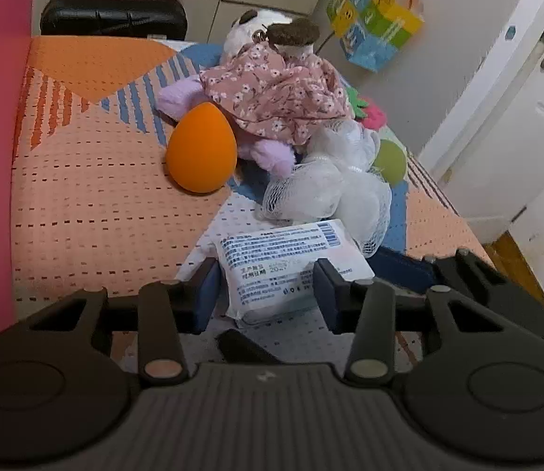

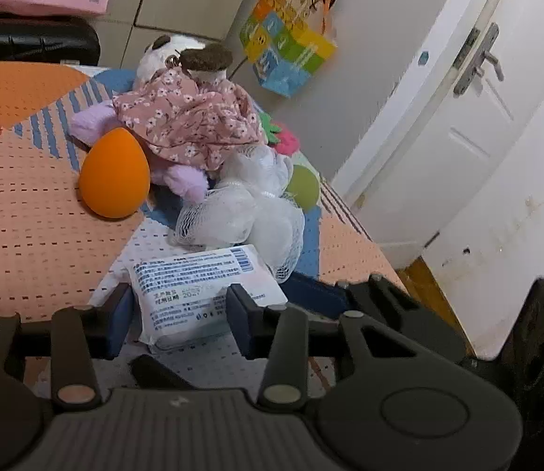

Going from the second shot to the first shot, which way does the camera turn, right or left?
left

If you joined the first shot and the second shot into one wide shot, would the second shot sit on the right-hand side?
yes

